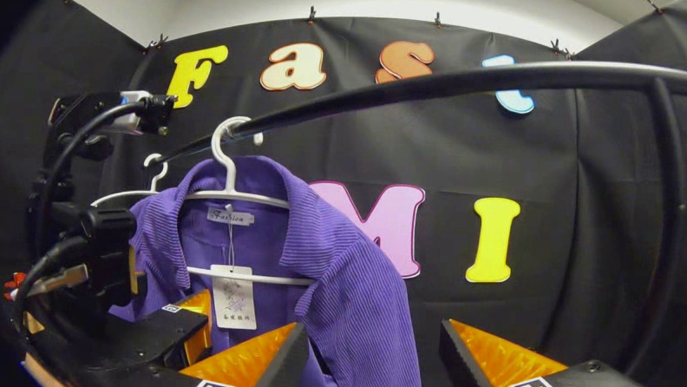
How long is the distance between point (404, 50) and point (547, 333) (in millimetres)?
1229

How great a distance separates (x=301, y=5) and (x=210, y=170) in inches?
49.05

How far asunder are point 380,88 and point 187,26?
1529mm

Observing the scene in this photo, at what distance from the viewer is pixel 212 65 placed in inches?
34.58

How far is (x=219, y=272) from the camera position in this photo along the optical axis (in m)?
0.279

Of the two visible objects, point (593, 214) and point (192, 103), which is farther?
point (192, 103)

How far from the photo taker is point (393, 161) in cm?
78.3

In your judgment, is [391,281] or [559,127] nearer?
[391,281]

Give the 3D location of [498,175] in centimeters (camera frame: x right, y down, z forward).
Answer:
(46.6, -6.4, 74.6)

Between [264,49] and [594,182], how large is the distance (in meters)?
1.276

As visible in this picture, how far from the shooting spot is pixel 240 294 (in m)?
0.286

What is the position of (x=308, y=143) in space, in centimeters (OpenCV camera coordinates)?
(-10.7, -16.8, 81.4)

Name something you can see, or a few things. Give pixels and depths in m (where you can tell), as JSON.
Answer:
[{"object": "cable", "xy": [89, 126]}, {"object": "rail", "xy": [466, 84], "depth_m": 0.136}, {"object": "upright post", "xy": [670, 227]}]

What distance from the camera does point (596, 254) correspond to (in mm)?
581

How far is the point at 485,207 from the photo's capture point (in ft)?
2.414

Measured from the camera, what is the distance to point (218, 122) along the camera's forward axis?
846 millimetres

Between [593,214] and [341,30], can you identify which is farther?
[341,30]

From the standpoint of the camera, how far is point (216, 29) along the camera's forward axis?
2.974ft
